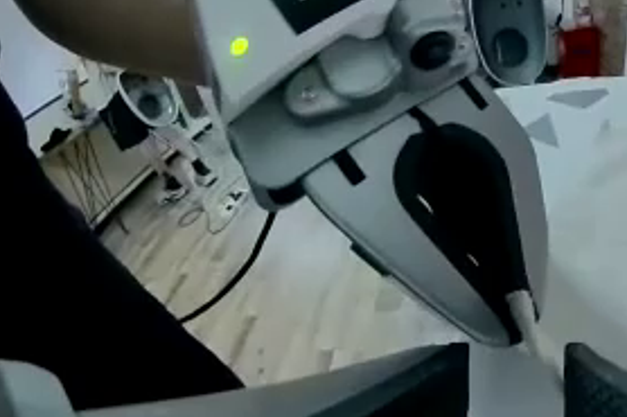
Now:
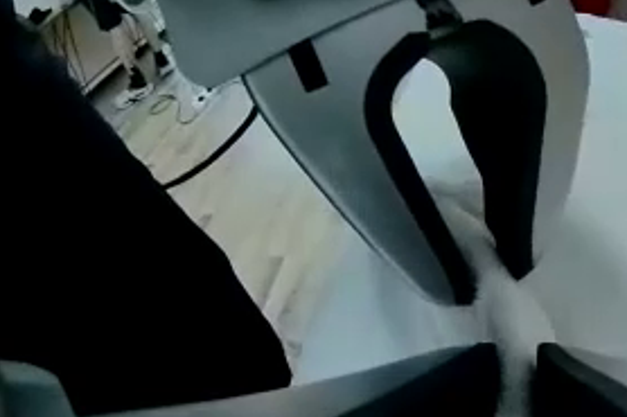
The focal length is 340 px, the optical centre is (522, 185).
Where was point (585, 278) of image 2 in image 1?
out of view
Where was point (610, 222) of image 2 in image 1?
out of view
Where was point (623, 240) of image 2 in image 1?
out of view
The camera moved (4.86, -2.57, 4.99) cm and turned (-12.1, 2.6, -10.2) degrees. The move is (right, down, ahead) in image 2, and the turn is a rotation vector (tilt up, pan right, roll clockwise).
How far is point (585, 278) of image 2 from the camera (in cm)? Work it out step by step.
In image 1: out of view, so can't triangulate
Depth by eye ≈ 16.1 cm
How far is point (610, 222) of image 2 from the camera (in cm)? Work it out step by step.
In image 1: out of view, so can't triangulate
Depth by eye ≈ 18.5 cm
